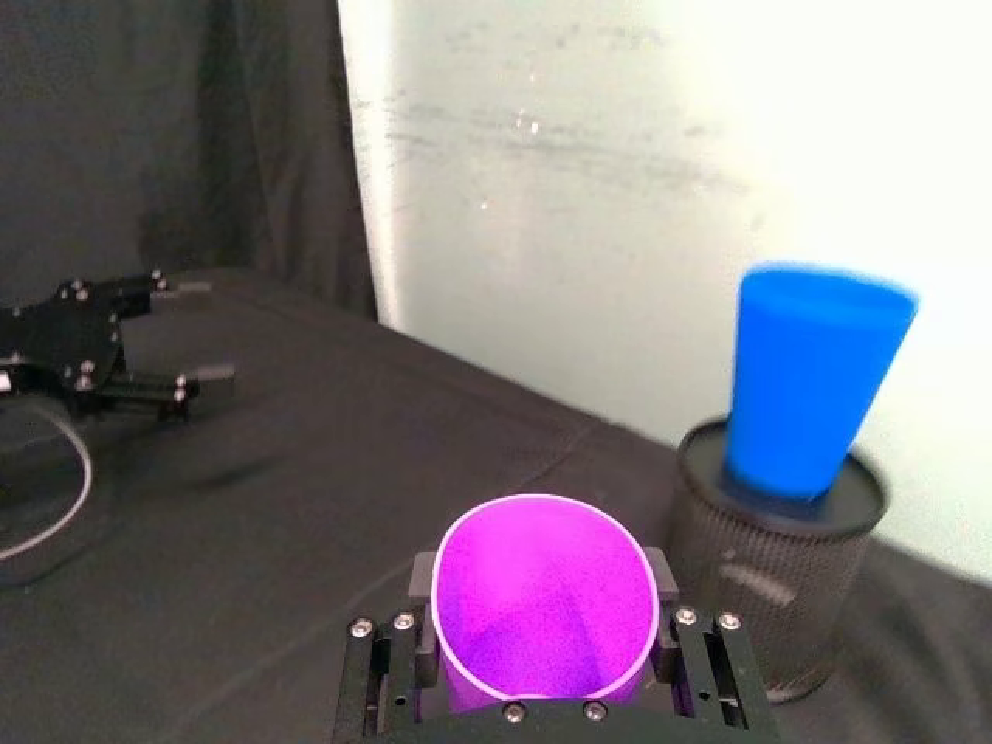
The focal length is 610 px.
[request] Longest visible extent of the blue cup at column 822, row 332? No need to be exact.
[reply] Roughly 10 cm.
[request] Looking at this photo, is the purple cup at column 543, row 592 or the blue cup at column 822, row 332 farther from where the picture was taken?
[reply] Looks like the blue cup.
